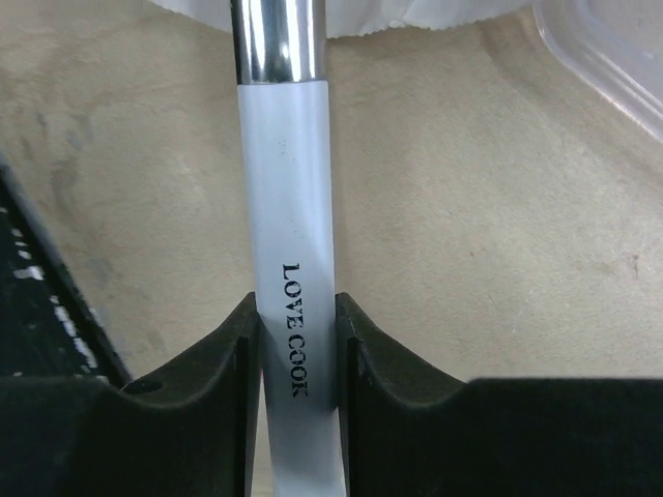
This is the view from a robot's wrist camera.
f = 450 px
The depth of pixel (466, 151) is 15.4 centimetres.
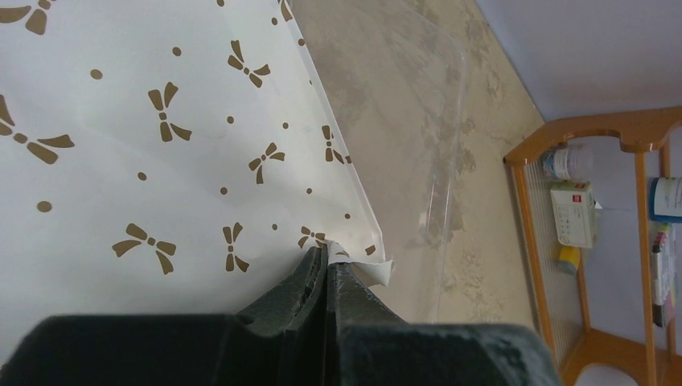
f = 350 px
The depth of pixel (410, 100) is 39.2 centimetres.
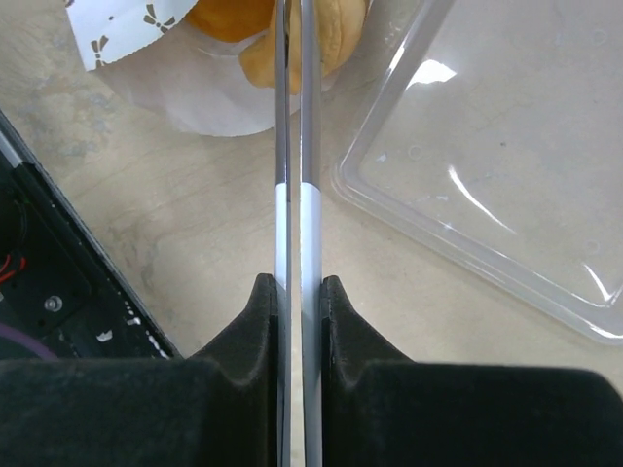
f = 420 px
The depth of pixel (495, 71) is 31.1 centimetres.
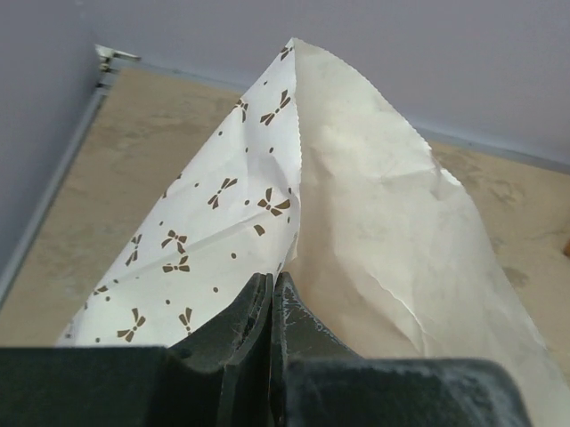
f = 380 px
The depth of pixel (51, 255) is 43.0 centimetres.
